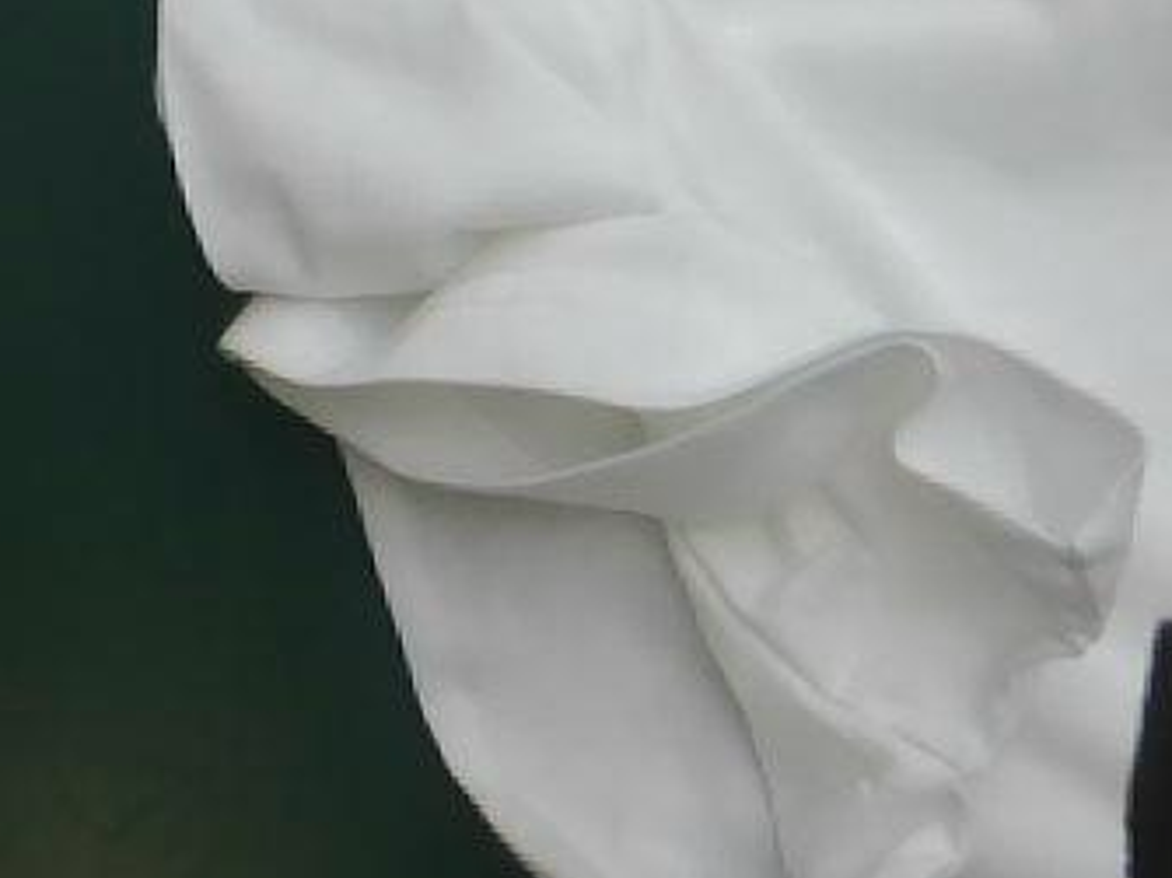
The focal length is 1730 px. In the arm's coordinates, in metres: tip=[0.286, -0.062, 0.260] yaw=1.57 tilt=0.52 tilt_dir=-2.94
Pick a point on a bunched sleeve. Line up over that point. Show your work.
Bunched sleeve: at (732, 445)
Spot straight below the gripper: (678, 615)
Offset right in the image ≈ 0.011 m
Offset up in the image ≈ 0.027 m
Image right, in the arm's axes = (cos(yaw), sin(yaw)) = (cos(1.57), sin(1.57)) = (0.001, 1.000)
Image up, in the arm's axes = (-sin(yaw), cos(yaw)) = (-1.000, 0.001)
Move = offset right · image right + offset up · image up = 0.011 · (0.001, 1.000) + 0.027 · (-1.000, 0.001) = (-0.027, 0.011) m
Target = tip + move = (0.286, -0.062) + (-0.027, 0.011) = (0.259, -0.051) m
Distance to move = √((-0.027)² + 0.011²) = 0.029 m
Lined up before moving (within 0.02 m)? 0.029 ≥ 0.02, so no
